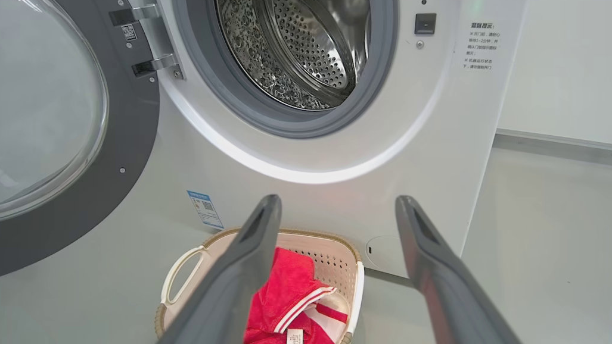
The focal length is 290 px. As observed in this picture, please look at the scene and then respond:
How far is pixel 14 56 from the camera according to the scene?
0.337m

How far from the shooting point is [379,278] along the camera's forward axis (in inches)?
22.05

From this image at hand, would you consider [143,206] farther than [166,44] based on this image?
Yes

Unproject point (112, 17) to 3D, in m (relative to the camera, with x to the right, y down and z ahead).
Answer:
(-0.251, -0.201, 0.409)

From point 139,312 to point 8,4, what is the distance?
0.515 m

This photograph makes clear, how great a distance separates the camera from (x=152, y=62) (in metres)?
0.466

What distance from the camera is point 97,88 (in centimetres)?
40.5

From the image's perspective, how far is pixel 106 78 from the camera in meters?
0.409

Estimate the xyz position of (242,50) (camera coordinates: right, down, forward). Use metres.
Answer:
(-0.140, -0.271, 0.689)

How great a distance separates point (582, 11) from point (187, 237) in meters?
1.068

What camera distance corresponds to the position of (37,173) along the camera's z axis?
36.8 centimetres

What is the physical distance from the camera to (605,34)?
2.052 ft

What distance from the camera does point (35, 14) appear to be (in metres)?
0.342

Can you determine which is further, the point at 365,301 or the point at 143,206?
the point at 143,206

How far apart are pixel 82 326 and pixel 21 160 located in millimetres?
382

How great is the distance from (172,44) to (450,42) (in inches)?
15.67

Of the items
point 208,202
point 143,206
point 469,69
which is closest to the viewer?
point 469,69

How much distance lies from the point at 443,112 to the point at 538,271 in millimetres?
444

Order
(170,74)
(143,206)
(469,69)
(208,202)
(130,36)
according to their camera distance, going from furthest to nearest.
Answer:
(143,206) > (208,202) > (170,74) > (130,36) > (469,69)

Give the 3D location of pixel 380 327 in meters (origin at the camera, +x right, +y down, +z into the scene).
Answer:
(0.129, 0.271, 0.480)

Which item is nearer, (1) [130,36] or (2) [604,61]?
(1) [130,36]

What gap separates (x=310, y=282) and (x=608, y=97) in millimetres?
872

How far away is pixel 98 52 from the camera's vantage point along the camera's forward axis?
0.398m
